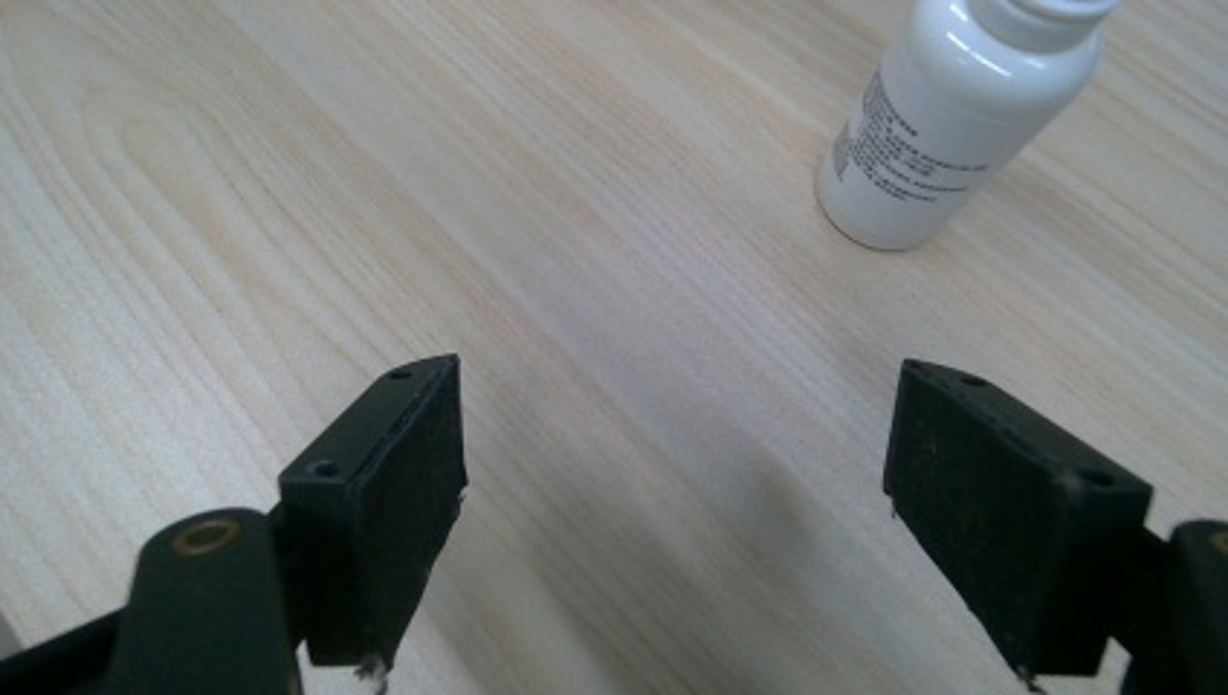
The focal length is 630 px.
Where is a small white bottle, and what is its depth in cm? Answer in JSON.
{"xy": [986, 65], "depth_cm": 9.8}
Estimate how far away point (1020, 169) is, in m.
0.155
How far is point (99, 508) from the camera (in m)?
0.118
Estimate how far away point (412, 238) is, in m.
0.139
